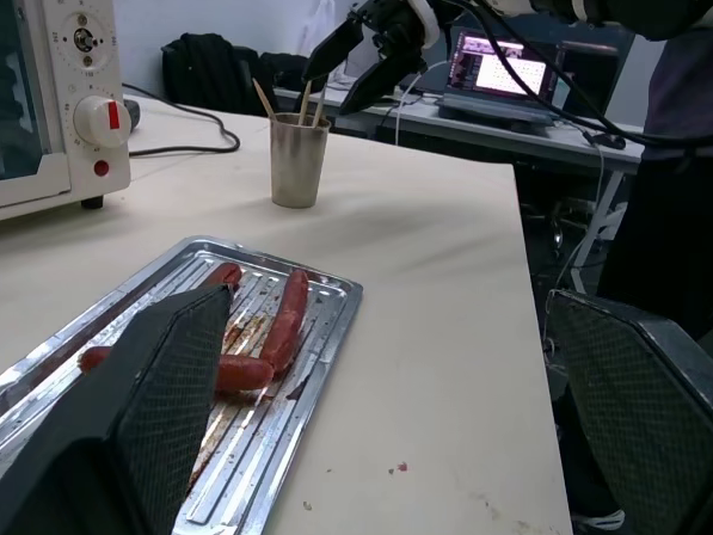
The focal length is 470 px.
Query: Would you say the surface at 659,515 is behind the surface at 381,82, depth-wise, from the camera's view? (Y/N)
Result: N
Query: Measure how far the surface at 129,296 and the surface at 659,515 are from each other.
Result: 29.1 cm
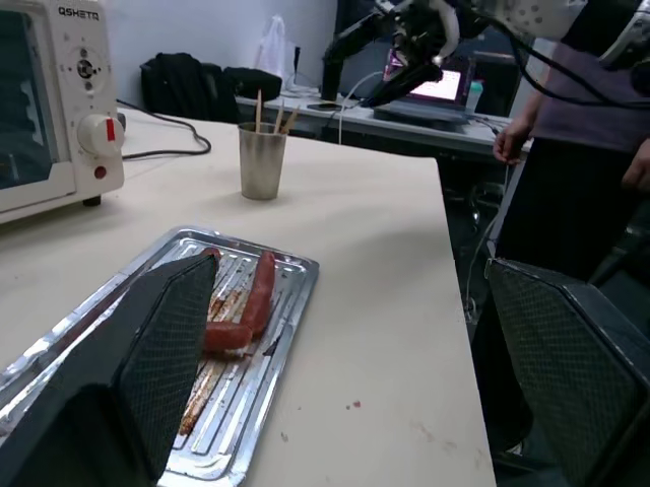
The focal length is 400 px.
Query: Would you say the surface at 308,327 is behind the surface at 44,199, depth-wise, from the camera's view? (Y/N)
Result: N
Query: Measure how far the surface at 47,331 and the surface at 151,377 are from each other.
Result: 23.2 cm
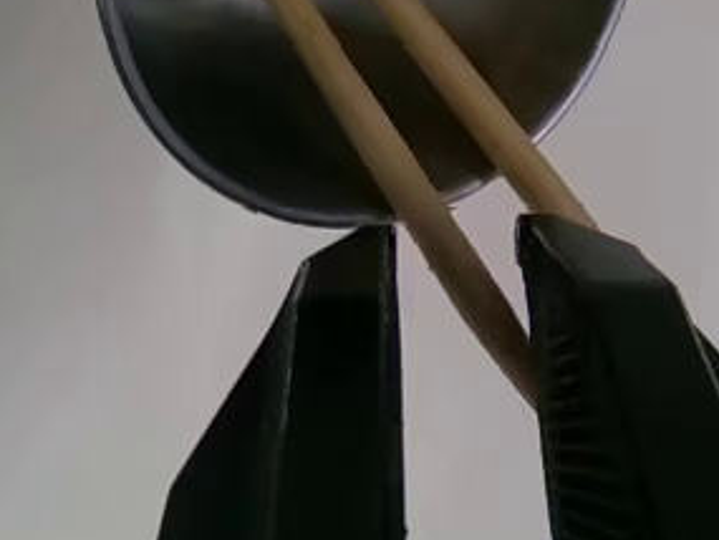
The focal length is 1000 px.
Query: Would you say the surface at 695,417 is behind the surface at 493,119, depth-wise, from the camera's view? (Y/N)
Result: N
Query: Measure how far the surface at 192,135 and the surface at 412,193 are from each other.
Result: 2.9 cm
